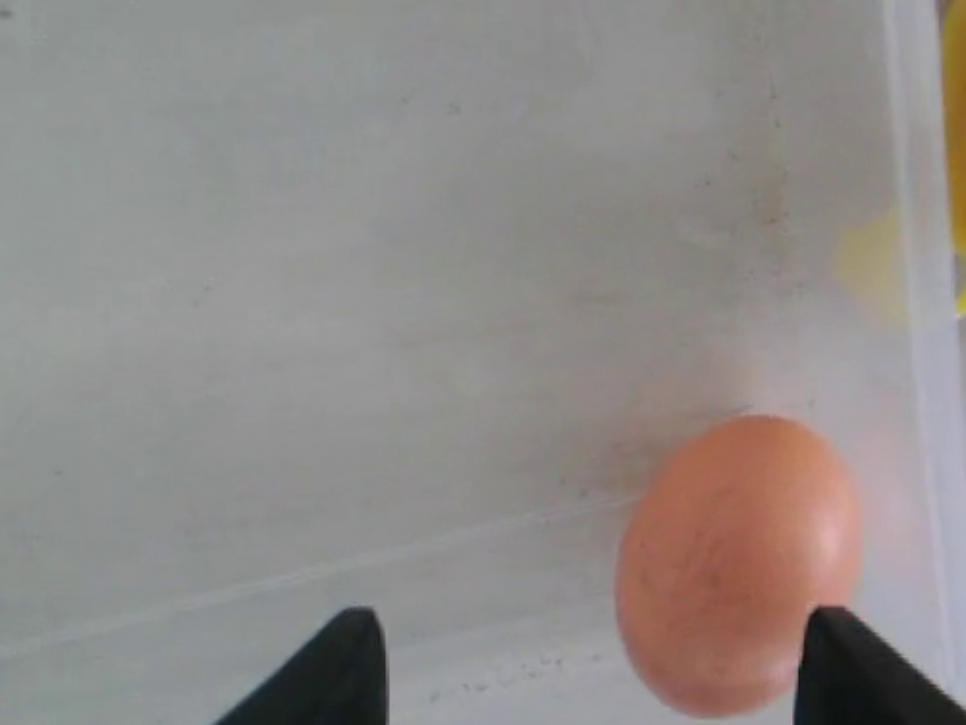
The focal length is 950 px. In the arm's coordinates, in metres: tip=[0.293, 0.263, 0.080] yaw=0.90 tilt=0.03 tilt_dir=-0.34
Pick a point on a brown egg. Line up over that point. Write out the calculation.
Brown egg: at (745, 535)
Where the gripper would land: (592, 432)
Gap right in the image ≈ 0.025 m
Gap up in the image ≈ -0.002 m
Image right, in the arm's axes = (cos(yaw), sin(yaw)) = (cos(0.90), sin(0.90)) = (0.622, 0.783)
Image up, in the arm's axes = (-sin(yaw), cos(yaw)) = (-0.783, 0.622)
Move = gap right * image right + gap up * image up = 0.025 * (0.622, 0.783) + (-0.002) * (-0.783, 0.622) = (0.017, 0.018) m
Goal = tip + move = (0.293, 0.263) + (0.017, 0.018) = (0.310, 0.281) m
Length of the move = sqrt(0.017^2 + 0.018^2) = 0.025 m
Lined up to begin with (within 0.02 m)? 0.025 >= 0.02, so no
